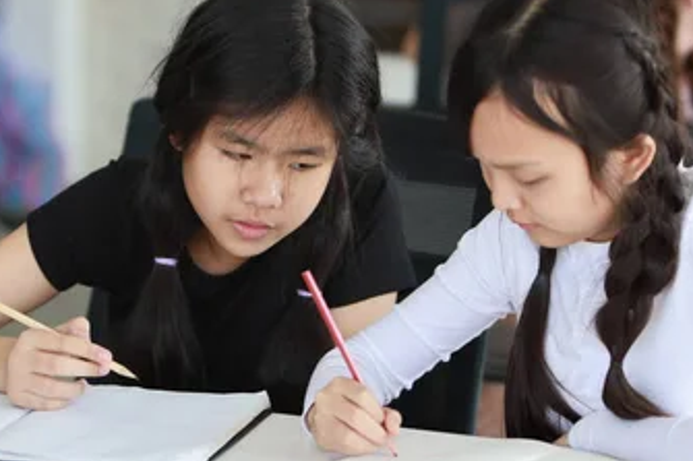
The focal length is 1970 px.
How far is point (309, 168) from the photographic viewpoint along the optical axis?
1.99m

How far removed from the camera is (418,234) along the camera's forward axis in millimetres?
2206

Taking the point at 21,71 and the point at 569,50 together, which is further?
the point at 21,71

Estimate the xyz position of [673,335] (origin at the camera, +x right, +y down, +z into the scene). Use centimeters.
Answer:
(29, 9, 179)

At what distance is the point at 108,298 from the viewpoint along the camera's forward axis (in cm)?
219

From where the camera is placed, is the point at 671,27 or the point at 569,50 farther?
the point at 671,27

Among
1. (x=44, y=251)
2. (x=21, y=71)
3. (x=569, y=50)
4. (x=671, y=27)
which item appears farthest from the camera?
(x=21, y=71)

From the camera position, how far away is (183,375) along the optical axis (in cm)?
211

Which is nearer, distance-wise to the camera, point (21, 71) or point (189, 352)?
point (189, 352)

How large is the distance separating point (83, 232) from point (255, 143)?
266mm

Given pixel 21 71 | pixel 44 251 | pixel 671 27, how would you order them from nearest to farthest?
1. pixel 44 251
2. pixel 671 27
3. pixel 21 71

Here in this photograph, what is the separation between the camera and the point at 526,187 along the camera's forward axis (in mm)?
1729

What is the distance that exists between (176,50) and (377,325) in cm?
35

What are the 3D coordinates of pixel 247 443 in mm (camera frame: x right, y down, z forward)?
(-90, 193, 1787)

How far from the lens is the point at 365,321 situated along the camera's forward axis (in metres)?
2.12

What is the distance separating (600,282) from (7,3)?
3.96 meters

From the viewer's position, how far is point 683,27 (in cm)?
319

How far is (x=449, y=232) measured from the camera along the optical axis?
85.8 inches

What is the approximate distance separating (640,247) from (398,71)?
2.17 m

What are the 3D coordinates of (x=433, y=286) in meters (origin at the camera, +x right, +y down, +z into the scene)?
(0.09, 0.06, 1.95)

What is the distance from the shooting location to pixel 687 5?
316 centimetres

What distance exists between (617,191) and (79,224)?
644 mm

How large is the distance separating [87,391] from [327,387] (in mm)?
270
